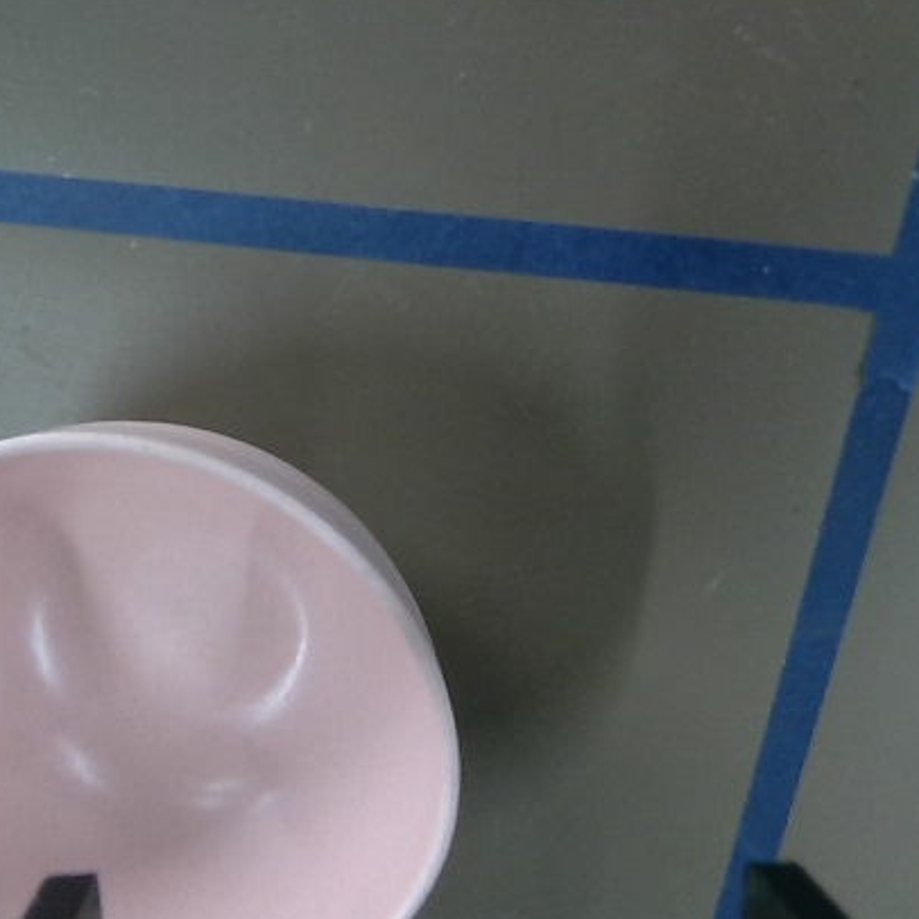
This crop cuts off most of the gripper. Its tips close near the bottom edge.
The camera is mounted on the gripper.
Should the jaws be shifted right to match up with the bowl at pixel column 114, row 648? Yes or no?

No.

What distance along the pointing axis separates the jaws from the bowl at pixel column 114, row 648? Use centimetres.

7.7 centimetres.

